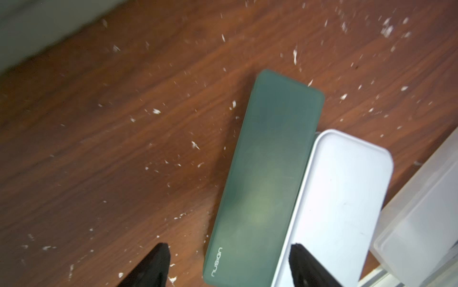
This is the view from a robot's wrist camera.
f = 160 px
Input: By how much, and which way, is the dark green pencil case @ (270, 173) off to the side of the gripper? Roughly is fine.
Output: right 4 centimetres
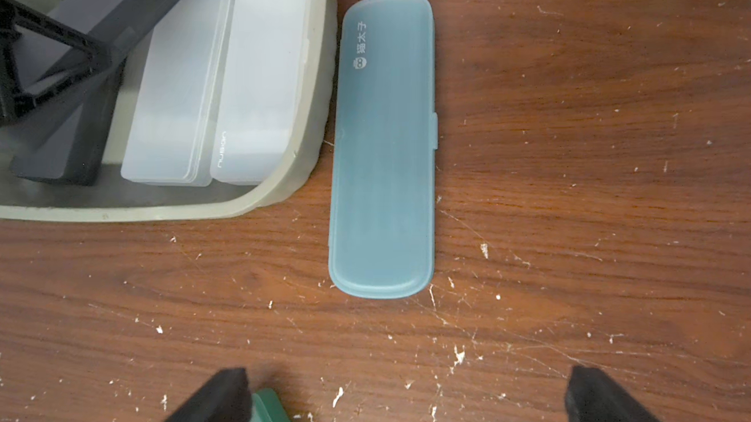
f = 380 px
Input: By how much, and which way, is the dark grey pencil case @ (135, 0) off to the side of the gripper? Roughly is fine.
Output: left 22 centimetres
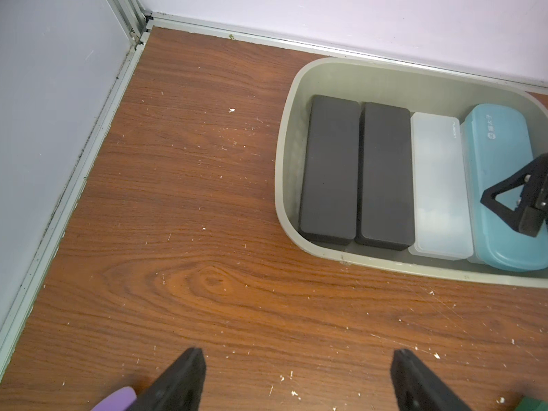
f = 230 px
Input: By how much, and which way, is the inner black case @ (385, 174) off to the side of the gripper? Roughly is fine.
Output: right 11 centimetres
